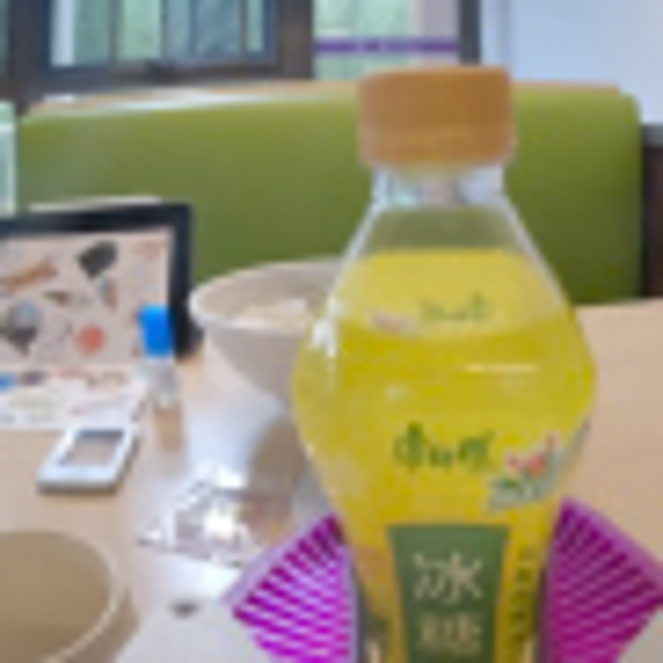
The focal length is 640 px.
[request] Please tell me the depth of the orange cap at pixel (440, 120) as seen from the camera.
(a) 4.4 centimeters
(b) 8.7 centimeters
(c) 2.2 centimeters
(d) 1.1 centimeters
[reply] b
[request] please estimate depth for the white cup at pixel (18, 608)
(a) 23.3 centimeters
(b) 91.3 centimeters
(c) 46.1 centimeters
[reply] a
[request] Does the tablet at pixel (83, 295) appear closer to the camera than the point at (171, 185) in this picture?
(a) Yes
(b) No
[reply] a
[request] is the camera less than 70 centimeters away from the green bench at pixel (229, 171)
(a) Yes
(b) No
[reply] b
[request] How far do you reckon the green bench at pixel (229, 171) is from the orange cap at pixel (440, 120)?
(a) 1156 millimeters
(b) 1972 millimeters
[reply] a
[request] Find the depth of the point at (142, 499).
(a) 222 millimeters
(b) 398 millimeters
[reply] b
